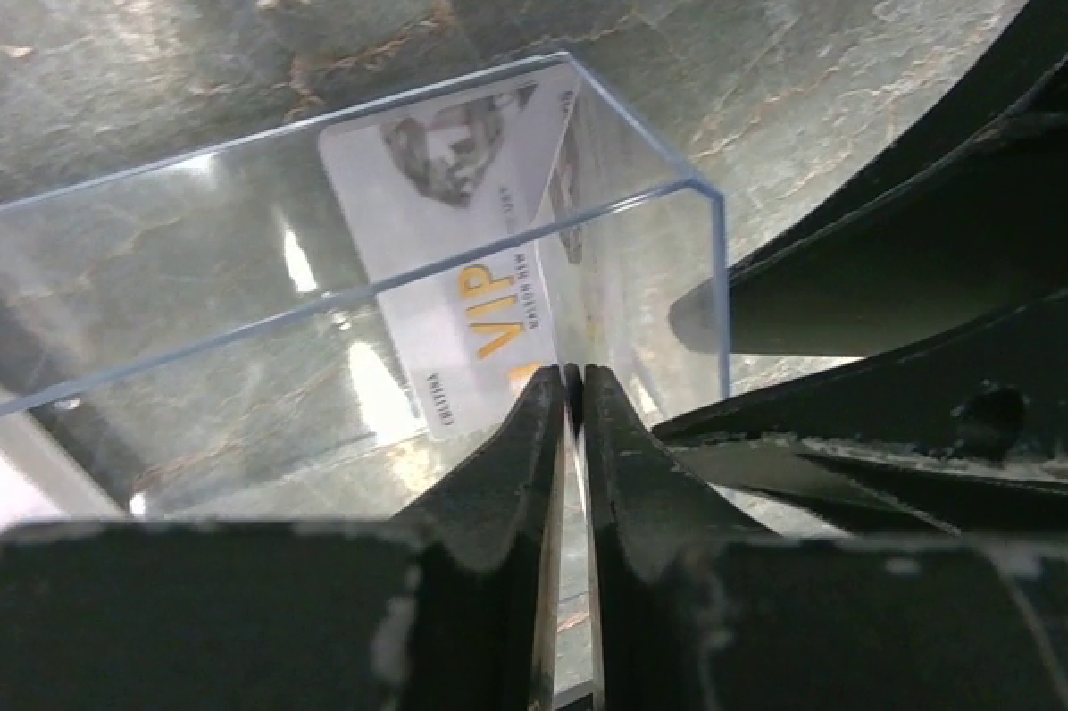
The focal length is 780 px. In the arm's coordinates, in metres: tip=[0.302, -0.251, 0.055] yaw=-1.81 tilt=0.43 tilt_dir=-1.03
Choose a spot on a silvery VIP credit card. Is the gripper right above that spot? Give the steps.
Silvery VIP credit card: pixel (458, 238)
Going straight down, the gripper lands at: (523, 278)
Offset right in the image ≈ -0.015 m
Offset up in the image ≈ 0.016 m
Image right, in the arm's axes = (cos(yaw), sin(yaw)) = (cos(-1.81), sin(-1.81)) = (-0.237, -0.972)
Image up, in the arm's axes = (-sin(yaw), cos(yaw)) = (0.972, -0.237)
Move = offset right × image right + offset up × image up = -0.015 × (-0.237, -0.972) + 0.016 × (0.972, -0.237) = (0.019, 0.011) m
New position = tip + move = (0.302, -0.251) + (0.019, 0.011) = (0.321, -0.240) m
Distance to move = √(0.019² + 0.011²) = 0.022 m
Lined up (within 0.02 m)? 0.022 ≥ 0.02, so no
